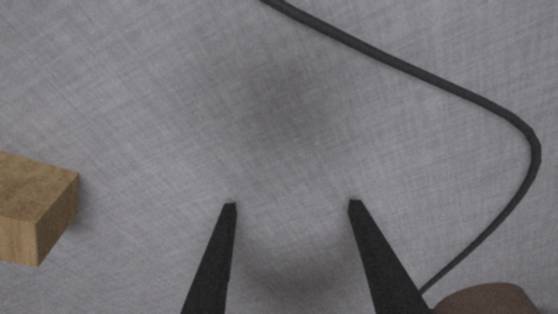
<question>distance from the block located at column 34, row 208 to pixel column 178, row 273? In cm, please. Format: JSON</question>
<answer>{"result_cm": 11.0}</answer>
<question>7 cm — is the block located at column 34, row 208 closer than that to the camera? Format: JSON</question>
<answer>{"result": false}</answer>
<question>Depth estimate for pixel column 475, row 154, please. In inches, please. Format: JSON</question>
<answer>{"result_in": 5.9}</answer>
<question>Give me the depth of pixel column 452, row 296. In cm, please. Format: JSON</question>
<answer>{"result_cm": 23.7}</answer>
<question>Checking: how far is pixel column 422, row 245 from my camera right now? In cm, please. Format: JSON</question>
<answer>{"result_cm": 19.6}</answer>
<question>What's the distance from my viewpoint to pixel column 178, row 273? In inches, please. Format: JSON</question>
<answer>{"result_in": 8.1}</answer>
